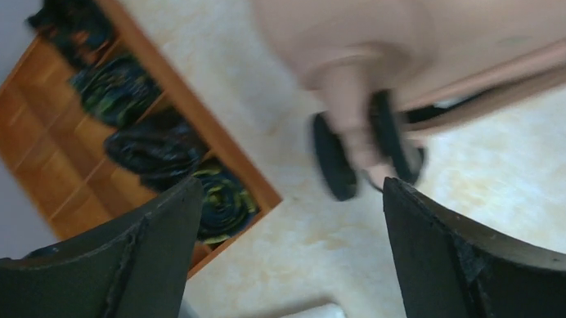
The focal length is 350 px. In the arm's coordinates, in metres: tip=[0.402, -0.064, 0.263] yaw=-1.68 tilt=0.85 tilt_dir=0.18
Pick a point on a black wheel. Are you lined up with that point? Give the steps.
Black wheel: pixel (337, 170)
Going straight down, the gripper lands at: (318, 169)
Offset right in the image: about 0.011 m
Offset up in the image: about 0.000 m
Image right, in the arm's axes = (cos(yaw), sin(yaw)) = (cos(-1.68), sin(-1.68)) = (-0.109, -0.994)
Image up, in the arm's axes = (-sin(yaw), cos(yaw)) = (0.994, -0.109)
Move = offset right * image right + offset up * image up = 0.011 * (-0.109, -0.994) + 0.000 * (0.994, -0.109) = (-0.001, -0.011) m
Goal = tip + move = (0.402, -0.064) + (-0.001, -0.011) = (0.401, -0.075) m
Distance to move = sqrt((-0.001)^2 + (-0.011)^2) = 0.011 m
Lined up (within 0.02 m)? 0.011 < 0.02, so yes
